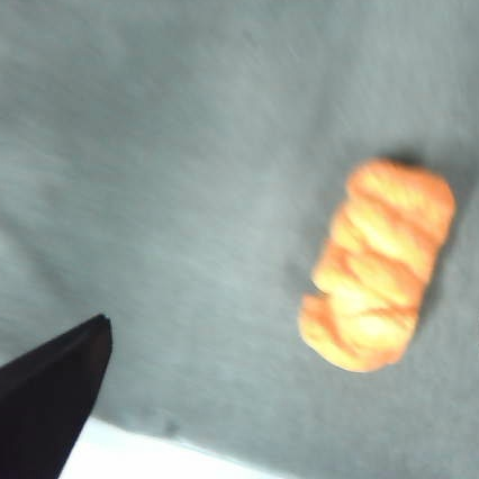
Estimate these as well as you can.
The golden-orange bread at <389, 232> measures 5 centimeters across.
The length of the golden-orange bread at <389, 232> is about 11 centimeters.
